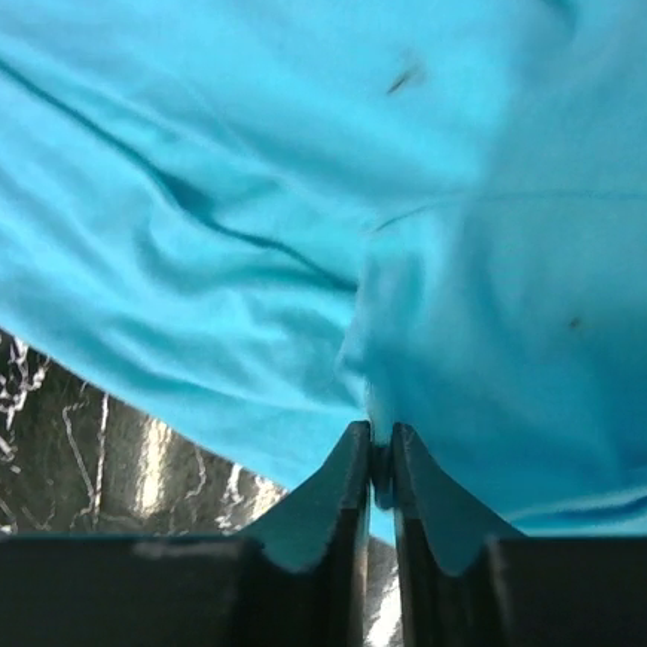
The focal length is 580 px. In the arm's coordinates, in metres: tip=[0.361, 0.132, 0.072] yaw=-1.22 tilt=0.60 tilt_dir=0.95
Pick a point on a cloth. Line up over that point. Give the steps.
Cloth: at (537, 229)
Spot straight below the gripper: (422, 381)
Gap right in the picture ≈ 0.029 m
Gap up in the picture ≈ 0.046 m
Picture right, in the arm's axes = (cos(yaw), sin(yaw)) = (cos(-1.22), sin(-1.22)) = (0.344, -0.939)
Picture up, in the arm's axes = (-sin(yaw), cos(yaw)) = (0.939, 0.344)
Move = gap right × picture right + gap up × picture up = 0.029 × (0.344, -0.939) + 0.046 × (0.939, 0.344) = (0.053, -0.011) m
New position = tip + move = (0.361, 0.132) + (0.053, -0.011) = (0.414, 0.121) m
Distance to move = √(0.053² + (-0.011)²) = 0.054 m
Lined up to begin with (within 0.02 m)? 0.054 ≥ 0.02, so no
